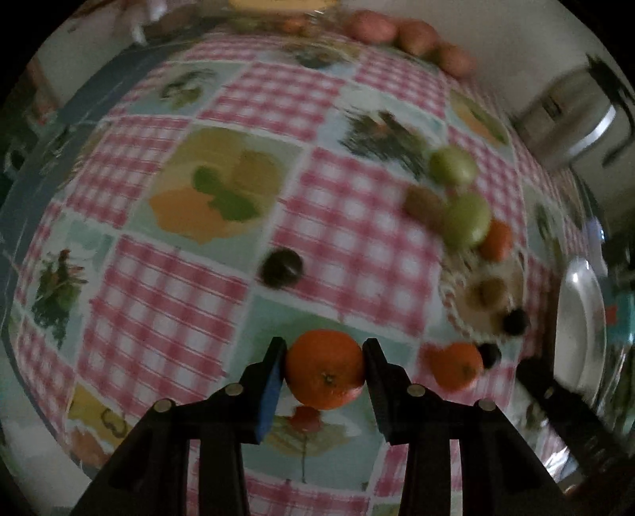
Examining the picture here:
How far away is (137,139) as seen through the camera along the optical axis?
164 millimetres

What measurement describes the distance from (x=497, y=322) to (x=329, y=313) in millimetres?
158

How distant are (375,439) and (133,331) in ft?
0.621

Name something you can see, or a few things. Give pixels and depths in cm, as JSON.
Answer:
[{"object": "smooth round orange", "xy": [324, 369], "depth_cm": 9.6}]

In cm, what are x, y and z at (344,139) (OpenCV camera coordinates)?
(2.1, -12.5, 19.1)

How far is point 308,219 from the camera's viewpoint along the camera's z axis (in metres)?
0.170

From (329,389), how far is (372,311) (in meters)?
0.079

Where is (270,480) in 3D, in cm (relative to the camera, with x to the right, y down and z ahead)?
(-3.5, 13.6, 12.2)

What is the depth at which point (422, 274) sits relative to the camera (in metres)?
0.175

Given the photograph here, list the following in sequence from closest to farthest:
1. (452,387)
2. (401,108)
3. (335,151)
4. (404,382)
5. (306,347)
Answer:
(404,382), (306,347), (452,387), (335,151), (401,108)

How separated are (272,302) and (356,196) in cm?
10.2

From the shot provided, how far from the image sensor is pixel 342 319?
159mm

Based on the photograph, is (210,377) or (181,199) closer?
(210,377)

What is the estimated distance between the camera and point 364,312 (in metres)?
0.162

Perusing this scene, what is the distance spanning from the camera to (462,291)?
178 millimetres

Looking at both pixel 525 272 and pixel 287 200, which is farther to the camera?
pixel 525 272

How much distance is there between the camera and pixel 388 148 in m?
0.196

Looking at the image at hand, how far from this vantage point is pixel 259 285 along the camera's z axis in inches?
6.13
